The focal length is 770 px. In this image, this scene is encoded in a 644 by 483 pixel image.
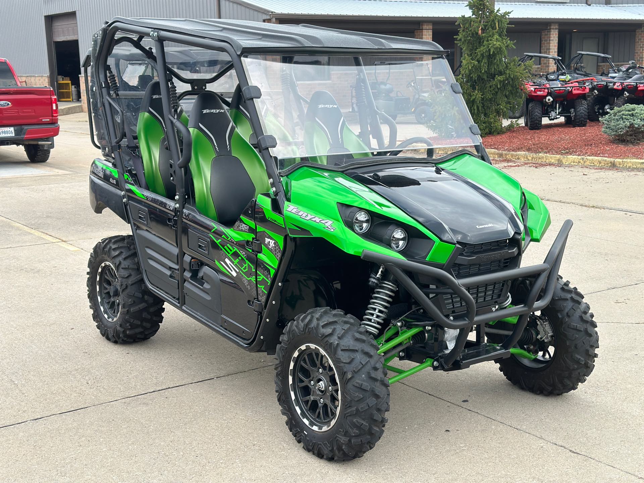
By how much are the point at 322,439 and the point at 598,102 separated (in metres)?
18.7

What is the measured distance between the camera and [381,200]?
356cm

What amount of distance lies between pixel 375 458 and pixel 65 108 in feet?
99.1

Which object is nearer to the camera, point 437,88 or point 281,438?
point 281,438

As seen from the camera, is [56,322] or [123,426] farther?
[56,322]

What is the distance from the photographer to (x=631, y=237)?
324 inches

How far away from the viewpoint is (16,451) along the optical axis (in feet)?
12.4

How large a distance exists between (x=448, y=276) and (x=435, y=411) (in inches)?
47.9

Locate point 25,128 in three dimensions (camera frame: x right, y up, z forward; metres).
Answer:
(-5.46, 2.09, 14.14)

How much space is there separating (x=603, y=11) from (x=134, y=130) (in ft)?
98.0

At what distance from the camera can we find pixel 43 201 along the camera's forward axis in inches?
440

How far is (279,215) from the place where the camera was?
3723 millimetres

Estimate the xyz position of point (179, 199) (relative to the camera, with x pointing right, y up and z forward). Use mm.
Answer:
(-833, 244, 4469)

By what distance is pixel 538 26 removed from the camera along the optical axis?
2866 cm

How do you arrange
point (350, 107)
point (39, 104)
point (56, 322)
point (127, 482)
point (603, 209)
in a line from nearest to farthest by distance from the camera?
1. point (127, 482)
2. point (350, 107)
3. point (56, 322)
4. point (603, 209)
5. point (39, 104)

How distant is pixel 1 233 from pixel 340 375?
22.0 ft

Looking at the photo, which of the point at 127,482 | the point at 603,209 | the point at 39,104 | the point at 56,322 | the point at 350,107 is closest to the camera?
the point at 127,482

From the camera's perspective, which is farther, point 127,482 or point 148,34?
point 148,34

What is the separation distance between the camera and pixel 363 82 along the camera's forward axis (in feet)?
14.1

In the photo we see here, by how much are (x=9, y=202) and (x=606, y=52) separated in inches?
1166

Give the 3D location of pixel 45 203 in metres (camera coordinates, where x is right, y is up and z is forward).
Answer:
(-3.97, 0.55, 10.98)

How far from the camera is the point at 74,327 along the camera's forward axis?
5.67m

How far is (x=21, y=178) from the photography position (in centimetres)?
1341
